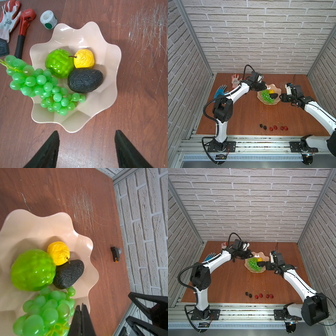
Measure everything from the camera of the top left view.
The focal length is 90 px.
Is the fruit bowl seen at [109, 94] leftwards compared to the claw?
no
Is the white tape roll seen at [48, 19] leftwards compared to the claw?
yes
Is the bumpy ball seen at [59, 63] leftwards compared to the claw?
yes
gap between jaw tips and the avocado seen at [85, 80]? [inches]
4.9 inches
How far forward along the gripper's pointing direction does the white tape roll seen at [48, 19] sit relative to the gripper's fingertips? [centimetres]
32.9 centimetres
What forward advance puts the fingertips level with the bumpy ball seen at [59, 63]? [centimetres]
15.6 centimetres
